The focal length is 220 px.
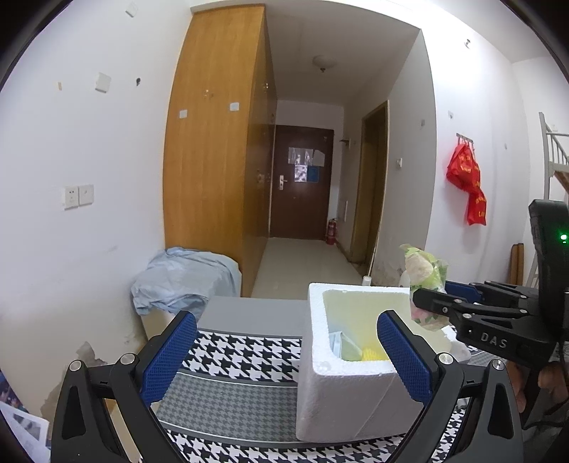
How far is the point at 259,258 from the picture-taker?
2.537 metres

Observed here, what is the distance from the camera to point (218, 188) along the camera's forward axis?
1.324 metres

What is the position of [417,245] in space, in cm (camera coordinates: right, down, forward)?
(98.4, -1.8, 143.5)

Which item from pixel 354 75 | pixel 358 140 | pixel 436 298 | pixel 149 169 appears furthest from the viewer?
pixel 358 140

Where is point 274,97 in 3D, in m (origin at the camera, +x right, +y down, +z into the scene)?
(-0.182, -2.229, 2.709)

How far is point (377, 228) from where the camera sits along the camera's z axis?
2206mm

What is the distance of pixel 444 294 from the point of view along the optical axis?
0.495 ft

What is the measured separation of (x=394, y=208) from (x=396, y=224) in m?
0.153

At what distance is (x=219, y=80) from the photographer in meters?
1.093

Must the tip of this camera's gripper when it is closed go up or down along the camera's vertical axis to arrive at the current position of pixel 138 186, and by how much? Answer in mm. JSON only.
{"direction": "up", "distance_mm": 388}

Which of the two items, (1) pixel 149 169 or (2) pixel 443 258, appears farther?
(2) pixel 443 258

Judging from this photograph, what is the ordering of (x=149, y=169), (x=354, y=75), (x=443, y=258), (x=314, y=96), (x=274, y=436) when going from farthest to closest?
1. (x=314, y=96)
2. (x=354, y=75)
3. (x=443, y=258)
4. (x=149, y=169)
5. (x=274, y=436)

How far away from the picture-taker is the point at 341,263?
9.802 ft

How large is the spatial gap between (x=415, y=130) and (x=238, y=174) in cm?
143.4

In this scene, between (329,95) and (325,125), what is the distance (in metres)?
0.619

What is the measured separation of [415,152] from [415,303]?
1721mm

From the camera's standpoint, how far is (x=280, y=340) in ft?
1.383

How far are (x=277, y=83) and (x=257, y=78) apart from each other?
1.855 metres

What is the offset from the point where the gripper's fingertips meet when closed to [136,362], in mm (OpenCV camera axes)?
(-59, 10, -68)

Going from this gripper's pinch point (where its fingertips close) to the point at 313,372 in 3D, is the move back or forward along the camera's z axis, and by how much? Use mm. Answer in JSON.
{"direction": "forward", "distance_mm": 28}

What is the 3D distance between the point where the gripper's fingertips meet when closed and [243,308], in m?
0.421

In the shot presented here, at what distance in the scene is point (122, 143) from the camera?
0.797 metres

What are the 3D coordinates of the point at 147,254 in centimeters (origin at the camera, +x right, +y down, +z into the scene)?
(-88.3, 4.4, 119.5)

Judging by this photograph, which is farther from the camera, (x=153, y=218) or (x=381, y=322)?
(x=153, y=218)

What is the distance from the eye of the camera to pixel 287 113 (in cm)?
341.1

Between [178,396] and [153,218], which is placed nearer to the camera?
[178,396]

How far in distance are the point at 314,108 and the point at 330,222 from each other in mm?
2161
